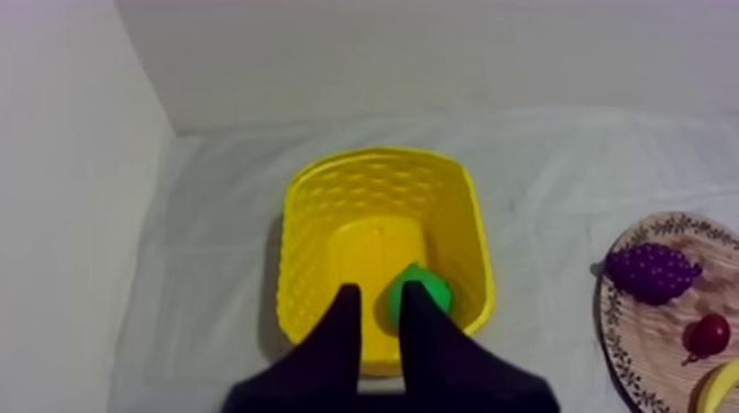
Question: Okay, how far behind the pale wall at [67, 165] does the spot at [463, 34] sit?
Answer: Roughly 15.5cm

